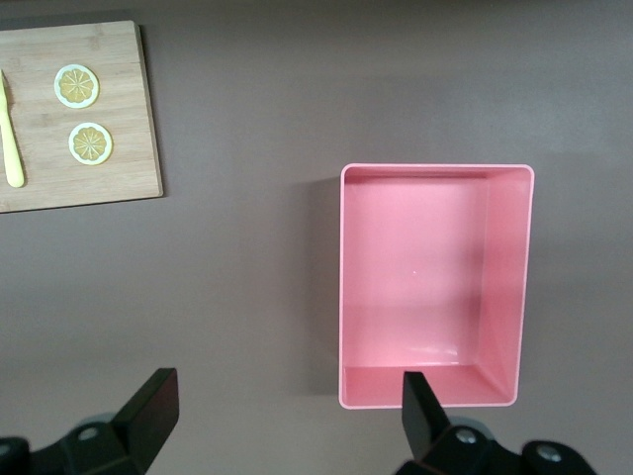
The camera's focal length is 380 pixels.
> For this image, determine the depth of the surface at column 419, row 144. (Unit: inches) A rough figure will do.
About 22 in from the camera.
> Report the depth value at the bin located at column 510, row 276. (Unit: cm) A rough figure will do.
Depth: 52 cm.
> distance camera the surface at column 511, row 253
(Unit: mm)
518 mm, roughly.
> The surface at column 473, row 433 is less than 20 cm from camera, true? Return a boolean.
True
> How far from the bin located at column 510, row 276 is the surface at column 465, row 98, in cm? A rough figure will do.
roughly 26 cm
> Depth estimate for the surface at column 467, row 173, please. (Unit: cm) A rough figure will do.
55 cm from the camera.
